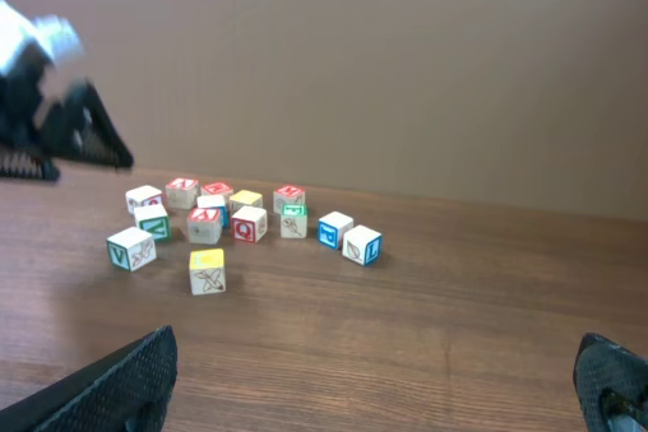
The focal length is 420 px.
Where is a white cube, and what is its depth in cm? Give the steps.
Position in the image: (132, 247)
Edge pixels: (123, 230), (139, 266)
Size in the image = √((139 − 123)² + (266 − 230)²) = 39 px
True size ≈ 3.9 cm
Distance = focal length × true size ÷ size in the image = 420 × 3.9 ÷ 39 = 42.0 cm
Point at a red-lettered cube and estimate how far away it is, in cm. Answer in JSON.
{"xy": [183, 187], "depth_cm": 52.4}
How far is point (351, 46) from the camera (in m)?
0.554
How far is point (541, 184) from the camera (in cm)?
63.0
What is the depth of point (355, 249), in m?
0.454
